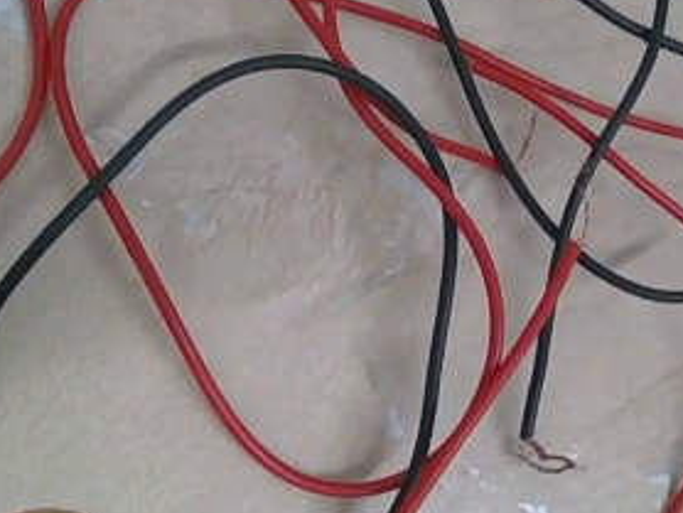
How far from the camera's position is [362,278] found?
9.05 inches

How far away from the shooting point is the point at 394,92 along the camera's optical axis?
0.241m

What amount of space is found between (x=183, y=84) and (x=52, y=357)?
0.067 m

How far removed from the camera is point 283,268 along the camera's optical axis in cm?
22.2

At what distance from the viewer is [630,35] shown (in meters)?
0.275

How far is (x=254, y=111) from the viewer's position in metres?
0.225

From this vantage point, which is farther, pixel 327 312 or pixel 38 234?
pixel 327 312

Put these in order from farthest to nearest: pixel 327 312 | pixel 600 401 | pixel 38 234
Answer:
1. pixel 600 401
2. pixel 327 312
3. pixel 38 234

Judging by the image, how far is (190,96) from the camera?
0.696 ft

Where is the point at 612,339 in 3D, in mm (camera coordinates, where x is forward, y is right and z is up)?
(256, 73, -22)

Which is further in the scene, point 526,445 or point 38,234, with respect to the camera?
point 526,445

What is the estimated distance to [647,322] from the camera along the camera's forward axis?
0.262 metres

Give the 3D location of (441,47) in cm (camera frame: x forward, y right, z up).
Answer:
(24.8, 2.6, 5.5)

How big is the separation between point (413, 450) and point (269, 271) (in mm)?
55

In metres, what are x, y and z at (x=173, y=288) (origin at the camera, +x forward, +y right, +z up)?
(0.212, -0.037, -0.007)

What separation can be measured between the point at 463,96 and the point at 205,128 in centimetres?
7.1

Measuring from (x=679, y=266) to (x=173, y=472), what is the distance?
0.152 meters

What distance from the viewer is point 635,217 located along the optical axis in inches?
10.44

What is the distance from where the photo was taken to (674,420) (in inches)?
10.25

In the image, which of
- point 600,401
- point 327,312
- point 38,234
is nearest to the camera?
point 38,234

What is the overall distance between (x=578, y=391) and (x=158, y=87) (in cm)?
13.1

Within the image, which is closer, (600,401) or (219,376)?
(219,376)

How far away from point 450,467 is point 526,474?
0.071 feet
